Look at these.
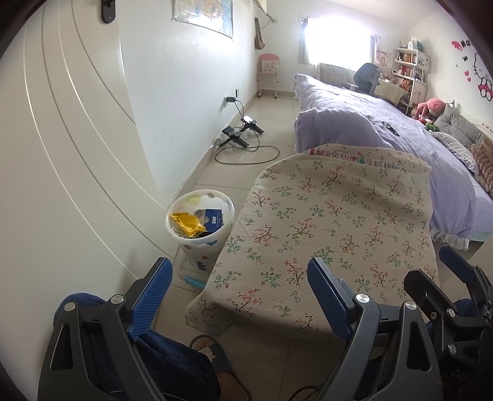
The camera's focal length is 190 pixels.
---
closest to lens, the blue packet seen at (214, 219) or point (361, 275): point (361, 275)
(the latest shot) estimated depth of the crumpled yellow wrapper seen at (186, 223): 52.1 cm
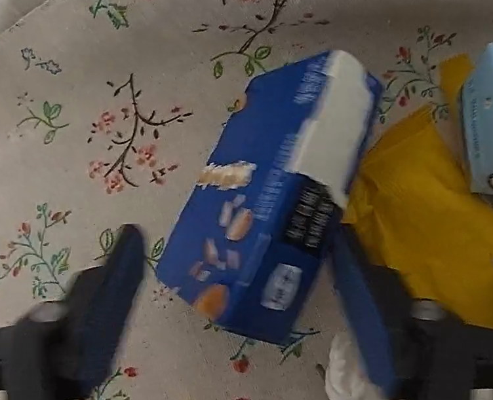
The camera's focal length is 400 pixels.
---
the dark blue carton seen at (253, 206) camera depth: 11.7 cm
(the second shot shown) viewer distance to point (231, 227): 12.0 cm
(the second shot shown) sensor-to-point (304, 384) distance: 14.8 cm
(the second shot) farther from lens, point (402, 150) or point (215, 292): point (402, 150)
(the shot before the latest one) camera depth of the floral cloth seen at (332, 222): 46.3 cm
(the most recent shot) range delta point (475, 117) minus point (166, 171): -4.9 cm
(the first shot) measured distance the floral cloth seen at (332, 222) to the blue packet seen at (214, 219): 33.5 cm
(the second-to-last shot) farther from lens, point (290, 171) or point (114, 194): point (290, 171)
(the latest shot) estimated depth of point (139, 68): 17.7 cm
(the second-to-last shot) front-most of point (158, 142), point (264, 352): point (264, 352)
